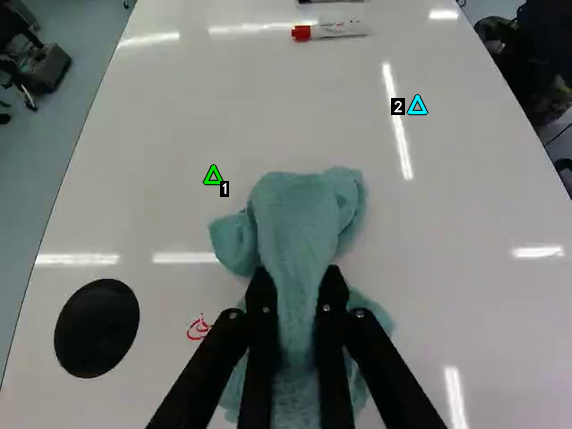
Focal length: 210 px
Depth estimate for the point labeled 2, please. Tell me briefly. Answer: Approximately 277 mm.
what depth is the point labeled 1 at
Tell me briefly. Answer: 256 mm from the camera.
